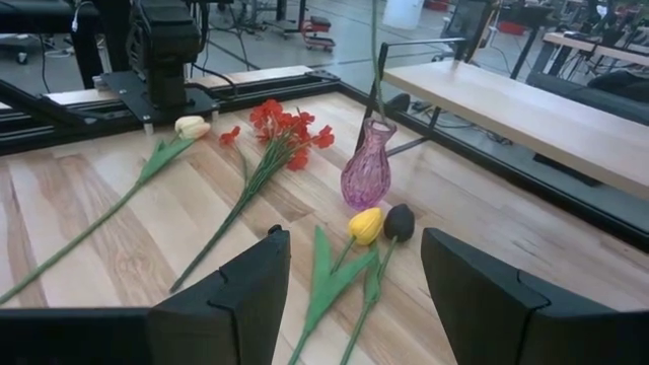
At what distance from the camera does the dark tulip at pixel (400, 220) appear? It's 37.2 centimeters away.
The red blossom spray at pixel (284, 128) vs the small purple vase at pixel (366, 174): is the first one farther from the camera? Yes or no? Yes
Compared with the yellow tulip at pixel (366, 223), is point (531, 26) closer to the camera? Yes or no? No
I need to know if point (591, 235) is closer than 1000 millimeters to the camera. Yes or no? Yes
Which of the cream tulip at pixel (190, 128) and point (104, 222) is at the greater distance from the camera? The cream tulip at pixel (190, 128) lies farther out.
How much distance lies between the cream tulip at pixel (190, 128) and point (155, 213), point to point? My estimate is 16.4 centimeters.
